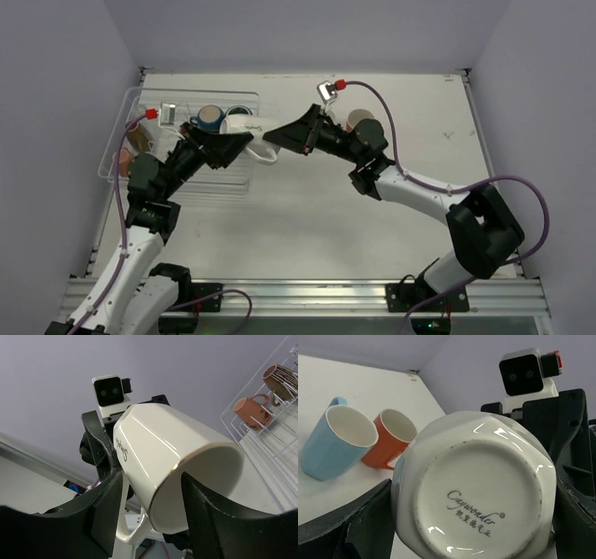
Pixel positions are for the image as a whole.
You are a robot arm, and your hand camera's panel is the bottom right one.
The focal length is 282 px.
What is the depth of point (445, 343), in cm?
95.5
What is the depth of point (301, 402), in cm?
51.7
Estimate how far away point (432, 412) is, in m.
0.87
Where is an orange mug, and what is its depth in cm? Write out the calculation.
Position in the image: (392, 438)
Edge pixels: (369, 466), (403, 414)
Span in the image = √((403 − 369)² + (466 − 414)²) = 62 px
True span ≈ 11.9 cm
Distance = focal length × true span / span in the image = 282 × 11.9 / 62 = 54.1 cm
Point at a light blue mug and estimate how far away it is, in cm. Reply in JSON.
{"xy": [330, 443], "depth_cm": 39.3}
